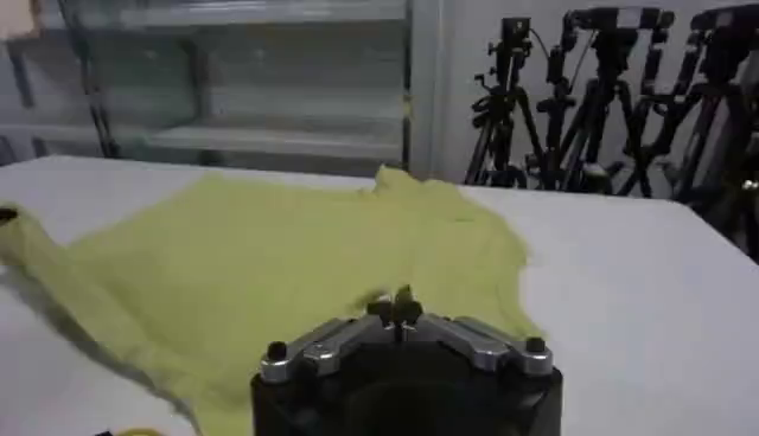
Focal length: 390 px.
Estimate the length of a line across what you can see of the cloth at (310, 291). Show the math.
Real span ≈ 40.4 cm
Endpoints: (81, 326), (525, 259)
Span in the image = √((525 - 81)² + (326 - 259)²) = 449 px
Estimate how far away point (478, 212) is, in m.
0.53
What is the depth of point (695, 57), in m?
1.12
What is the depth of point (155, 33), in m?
1.33
